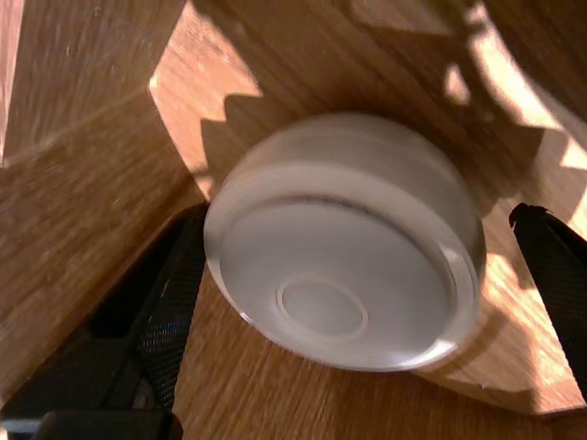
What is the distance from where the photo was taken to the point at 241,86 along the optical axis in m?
0.142

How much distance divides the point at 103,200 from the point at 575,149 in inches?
6.04

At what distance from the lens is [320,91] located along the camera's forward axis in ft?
0.434

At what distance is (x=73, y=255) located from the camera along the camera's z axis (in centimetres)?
12.8

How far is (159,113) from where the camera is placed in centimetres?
16.1

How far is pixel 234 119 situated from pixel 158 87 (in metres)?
0.032

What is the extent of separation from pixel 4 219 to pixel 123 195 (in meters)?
0.039

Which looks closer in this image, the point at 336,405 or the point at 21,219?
the point at 21,219

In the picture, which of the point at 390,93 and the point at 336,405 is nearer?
the point at 390,93

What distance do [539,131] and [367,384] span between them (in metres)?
0.143

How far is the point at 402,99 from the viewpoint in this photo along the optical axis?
0.124 metres

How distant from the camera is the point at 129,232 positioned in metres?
0.147

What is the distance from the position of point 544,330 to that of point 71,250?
0.183 meters

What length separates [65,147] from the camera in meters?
0.127

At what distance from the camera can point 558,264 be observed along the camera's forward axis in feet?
0.275

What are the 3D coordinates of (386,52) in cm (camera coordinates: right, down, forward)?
(2.9, -5.1, 11.8)

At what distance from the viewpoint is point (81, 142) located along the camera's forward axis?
0.132m

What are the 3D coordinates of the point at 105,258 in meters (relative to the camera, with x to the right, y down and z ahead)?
(-0.064, 0.013, 0.137)

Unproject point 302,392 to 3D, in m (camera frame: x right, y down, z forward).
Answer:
(0.004, 0.079, 0.179)

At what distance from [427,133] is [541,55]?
3.8cm

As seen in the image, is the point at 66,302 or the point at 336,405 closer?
the point at 66,302
